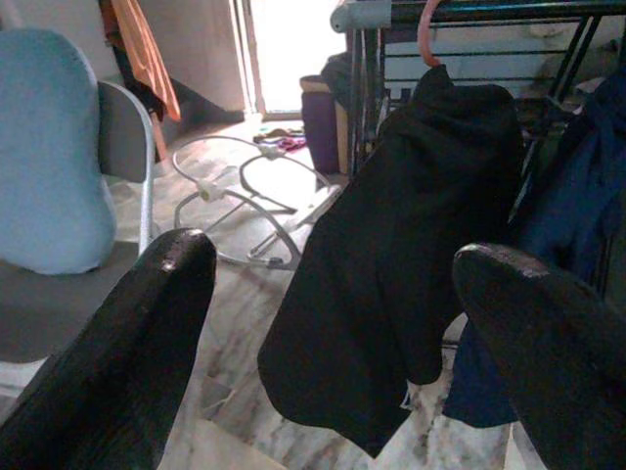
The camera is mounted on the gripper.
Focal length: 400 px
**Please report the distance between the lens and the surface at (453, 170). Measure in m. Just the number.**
0.427

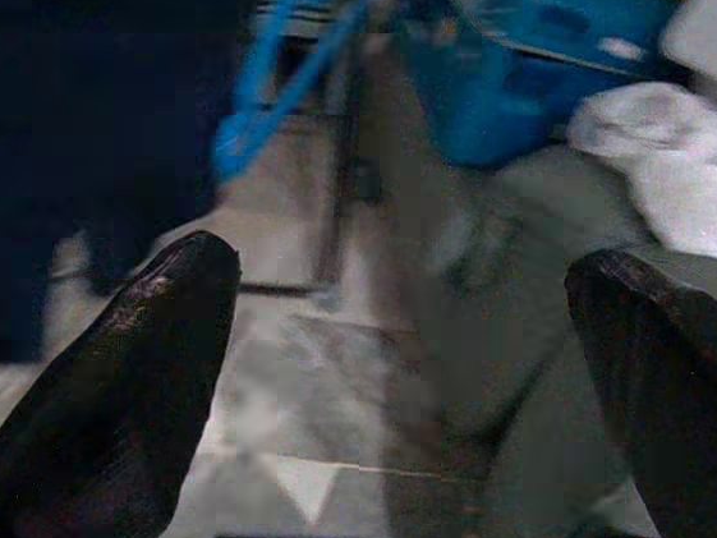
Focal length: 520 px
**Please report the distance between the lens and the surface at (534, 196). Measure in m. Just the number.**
0.591

